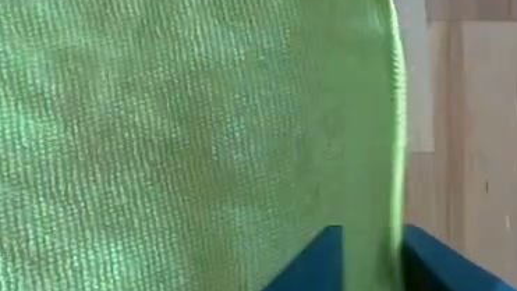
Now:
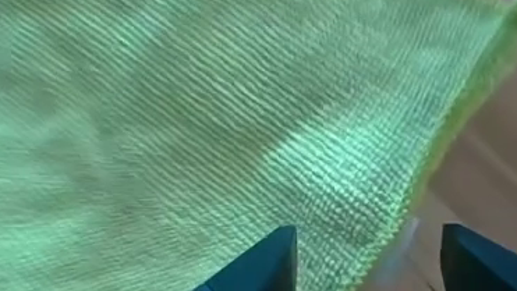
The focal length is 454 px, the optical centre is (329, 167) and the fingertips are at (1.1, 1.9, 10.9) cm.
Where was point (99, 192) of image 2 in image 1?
[79, 123]
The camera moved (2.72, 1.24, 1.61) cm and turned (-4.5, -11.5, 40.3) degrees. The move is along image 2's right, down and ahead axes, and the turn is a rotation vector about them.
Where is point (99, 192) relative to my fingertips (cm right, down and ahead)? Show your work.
Same point in image 1: (79, 123)
Lens distortion: small
With the camera's turn undone = (79, 123) rotated by (4.5, 11.5, -40.3) degrees = (198, 224)
Disparity in x = 198 - 99 = 99 px
Pixels from centre = 198 - 329 = -131 px
Depth = (focal length * move right - pixels from centre * move ahead) / disparity = (454 * 2.72 - (-131) * 1.61) / 99 = (1234.88 - (-210.91)) / 99 = 1445.79 / 99 = 14.6 cm
Right of the camera = (x - centre x) * depth / focal length = (99 - 329) * 14.6 / 454 = -7.4 cm
Down from the camera = (y - centre y) * depth / focal length = (192 - 167) * 14.6 / 454 = 0.8 cm
From the fingertips = (right, down, depth) - fingertips = (-7.4, 0.8, 14.6) - (1.1, 1.9, 10.9) = (-8.5, -1.1, 3.7) cm
Would the fingertips close on that exact spot? no
